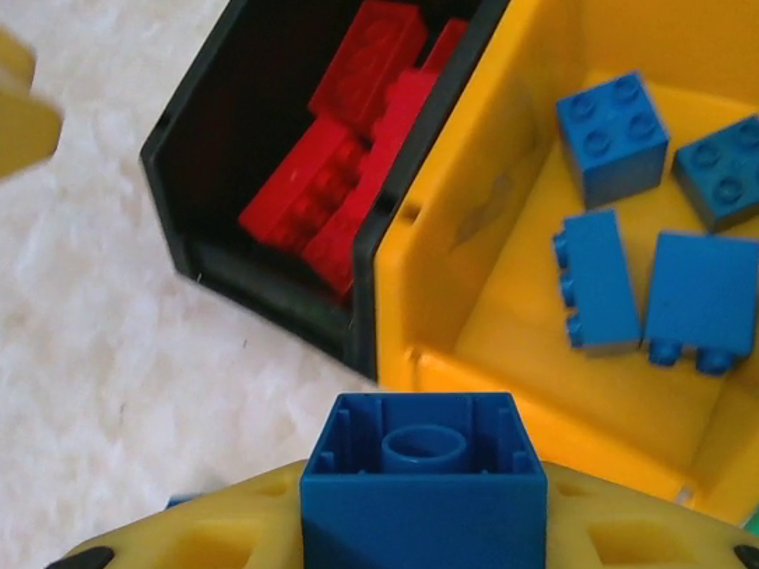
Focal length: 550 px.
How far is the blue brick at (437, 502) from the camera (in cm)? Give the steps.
True span ≈ 3.2 cm
Endpoints: (301, 502), (547, 502)
Apparent span = 547 - 301 = 246 px
Depth = focal length * true span / apparent span = 550 * 3.2 / 246 = 7.2 cm
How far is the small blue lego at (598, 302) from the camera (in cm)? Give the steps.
True span ≈ 4.9 cm
Endpoints: (584, 214), (607, 351)
Apparent span = sqrt((607 - 584)^2 + (351 - 214)^2) = 139 px
Depth = focal length * true span / apparent span = 550 * 4.9 / 139 = 19.4 cm
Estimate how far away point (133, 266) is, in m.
0.314
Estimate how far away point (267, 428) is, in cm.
25.7
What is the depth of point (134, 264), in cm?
31.4
